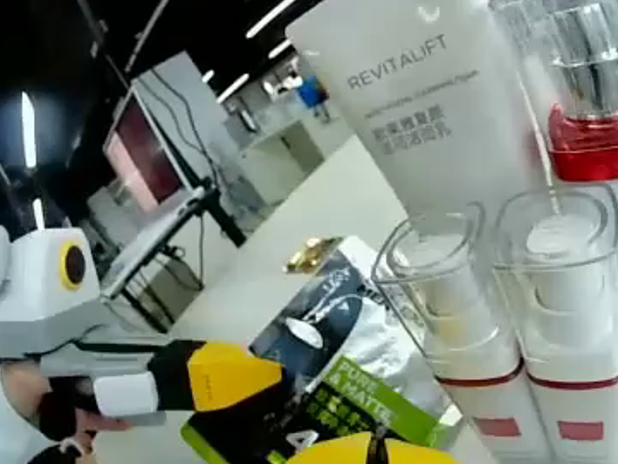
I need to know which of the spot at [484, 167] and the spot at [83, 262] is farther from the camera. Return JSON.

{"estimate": "spot at [83, 262]"}

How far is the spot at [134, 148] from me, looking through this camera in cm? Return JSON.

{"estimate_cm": 70.5}

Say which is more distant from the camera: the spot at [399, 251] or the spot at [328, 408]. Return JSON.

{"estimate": "spot at [328, 408]"}

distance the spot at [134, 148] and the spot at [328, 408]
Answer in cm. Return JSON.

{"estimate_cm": 71.5}

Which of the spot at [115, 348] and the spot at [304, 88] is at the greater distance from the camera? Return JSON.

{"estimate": "spot at [304, 88]"}

